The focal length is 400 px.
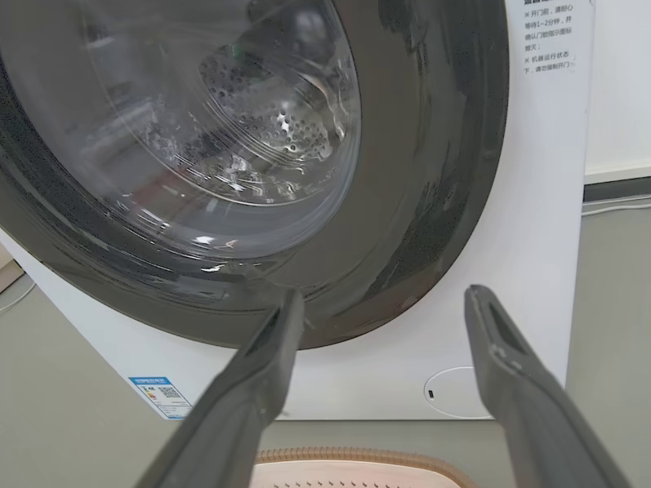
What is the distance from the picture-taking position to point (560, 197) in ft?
0.964

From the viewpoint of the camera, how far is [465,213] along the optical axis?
11.27 inches

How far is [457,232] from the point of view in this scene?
0.298 meters

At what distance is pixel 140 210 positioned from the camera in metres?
0.438

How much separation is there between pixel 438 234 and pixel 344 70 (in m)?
0.136

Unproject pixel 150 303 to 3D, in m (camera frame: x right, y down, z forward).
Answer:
(-0.182, 0.064, 0.447)

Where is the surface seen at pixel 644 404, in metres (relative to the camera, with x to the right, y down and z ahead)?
(0.417, 0.211, 0.466)

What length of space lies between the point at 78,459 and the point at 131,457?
0.111 metres

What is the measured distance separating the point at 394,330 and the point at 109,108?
34.4 cm

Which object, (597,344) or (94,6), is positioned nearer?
(94,6)

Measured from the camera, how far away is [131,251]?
44.7cm

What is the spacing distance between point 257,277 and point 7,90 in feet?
0.871

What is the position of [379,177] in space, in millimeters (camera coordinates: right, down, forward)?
(40, -49, 298)

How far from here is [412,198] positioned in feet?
0.967

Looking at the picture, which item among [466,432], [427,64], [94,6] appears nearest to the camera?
[427,64]

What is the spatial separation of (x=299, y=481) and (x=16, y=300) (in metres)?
1.209

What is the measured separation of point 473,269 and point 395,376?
0.607 feet

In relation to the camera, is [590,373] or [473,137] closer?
[473,137]

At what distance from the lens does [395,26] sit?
23.6 cm

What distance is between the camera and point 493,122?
0.798 ft

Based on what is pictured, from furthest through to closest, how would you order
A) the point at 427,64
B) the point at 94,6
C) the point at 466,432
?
the point at 466,432 > the point at 94,6 > the point at 427,64

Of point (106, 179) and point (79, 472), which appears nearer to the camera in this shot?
point (106, 179)

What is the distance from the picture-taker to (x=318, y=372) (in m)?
0.496
